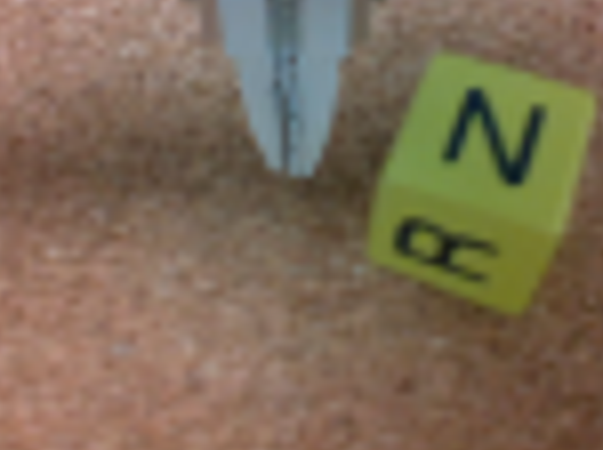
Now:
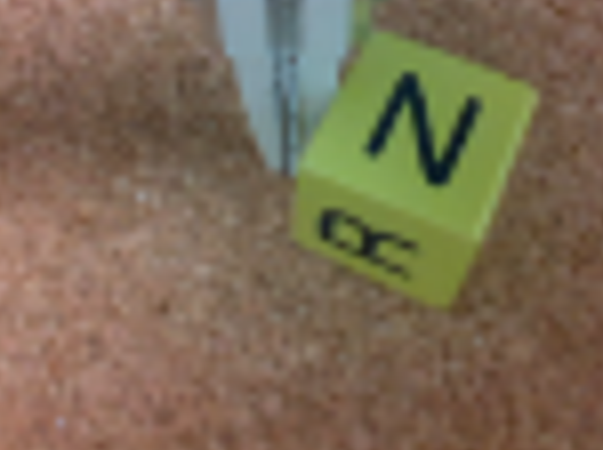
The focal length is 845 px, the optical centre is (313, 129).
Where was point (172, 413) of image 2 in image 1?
out of view
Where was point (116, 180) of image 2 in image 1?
[325, 258]
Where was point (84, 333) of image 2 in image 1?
[328, 415]
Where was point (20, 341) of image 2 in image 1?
[266, 428]
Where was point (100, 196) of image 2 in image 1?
[313, 275]
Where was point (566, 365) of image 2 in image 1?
out of view
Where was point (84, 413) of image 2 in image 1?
out of view
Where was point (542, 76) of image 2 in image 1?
out of view
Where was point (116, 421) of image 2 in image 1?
out of view
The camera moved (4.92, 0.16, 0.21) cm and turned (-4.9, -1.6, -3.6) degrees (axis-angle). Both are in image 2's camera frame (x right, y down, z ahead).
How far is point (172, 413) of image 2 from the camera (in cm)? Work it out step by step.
Match in image 1: out of view, so can't triangulate
Depth ≈ 15.9 cm
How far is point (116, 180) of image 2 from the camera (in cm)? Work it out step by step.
Match in image 1: (325, 258)
Lens distortion: small
With the camera's turn undone = (325, 258) rotated by (4.9, 1.6, 3.6) degrees = (343, 186)
Disparity in x = 343 - 116 = 227 px
Pixels from centre = 343 - 313 = 30 px
Depth = (focal length × move right - pixels from centre × move ahead) / disparity = (845 × 4.92 - 30 × 0.21) / 227 = (4157.4 - 6.3) / 227 = 4151.1 / 227 = 18.3 cm
